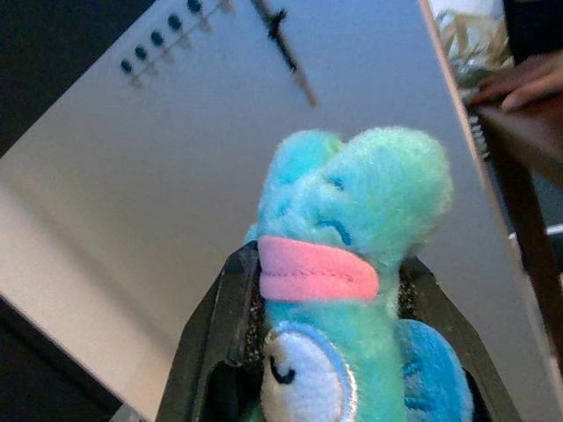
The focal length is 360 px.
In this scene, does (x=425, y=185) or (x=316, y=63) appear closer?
(x=425, y=185)

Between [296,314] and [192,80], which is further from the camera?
[192,80]

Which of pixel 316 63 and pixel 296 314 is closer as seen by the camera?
pixel 296 314

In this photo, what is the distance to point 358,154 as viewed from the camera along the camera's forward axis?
0.247 ft

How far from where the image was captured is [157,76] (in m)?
0.498

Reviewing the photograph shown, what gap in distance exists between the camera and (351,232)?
0.236 ft

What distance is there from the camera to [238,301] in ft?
0.242

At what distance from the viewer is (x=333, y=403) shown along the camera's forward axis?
0.202 ft

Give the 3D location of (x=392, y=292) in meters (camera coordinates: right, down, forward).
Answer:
(0.023, 0.018, 0.074)

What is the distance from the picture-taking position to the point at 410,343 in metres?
0.071

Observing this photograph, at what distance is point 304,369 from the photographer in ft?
0.209

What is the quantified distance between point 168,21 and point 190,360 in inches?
19.46

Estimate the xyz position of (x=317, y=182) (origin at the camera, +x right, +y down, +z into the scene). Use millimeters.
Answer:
(8, -5, 79)

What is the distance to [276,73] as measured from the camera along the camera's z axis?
452 millimetres

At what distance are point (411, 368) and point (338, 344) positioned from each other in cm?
1.8

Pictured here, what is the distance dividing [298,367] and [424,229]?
38mm

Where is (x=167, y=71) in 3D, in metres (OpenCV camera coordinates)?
(-0.158, -0.188, 0.492)

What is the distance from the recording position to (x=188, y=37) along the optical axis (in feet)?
1.528

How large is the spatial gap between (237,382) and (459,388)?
4.1cm
